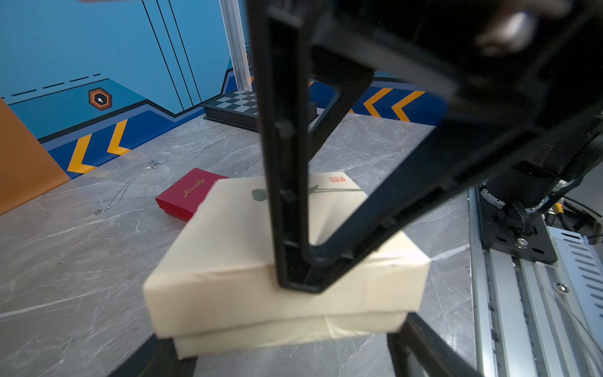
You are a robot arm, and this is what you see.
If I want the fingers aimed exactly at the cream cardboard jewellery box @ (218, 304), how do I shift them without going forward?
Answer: left 24 millimeters; up 27 millimeters
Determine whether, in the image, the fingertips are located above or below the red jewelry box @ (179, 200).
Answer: below
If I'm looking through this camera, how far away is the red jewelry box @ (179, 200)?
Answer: 322 millimeters
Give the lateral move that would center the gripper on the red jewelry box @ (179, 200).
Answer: left 177 millimeters
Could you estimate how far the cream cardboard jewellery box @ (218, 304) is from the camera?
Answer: 66 millimeters
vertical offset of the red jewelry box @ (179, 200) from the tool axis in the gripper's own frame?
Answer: down 78 millimeters
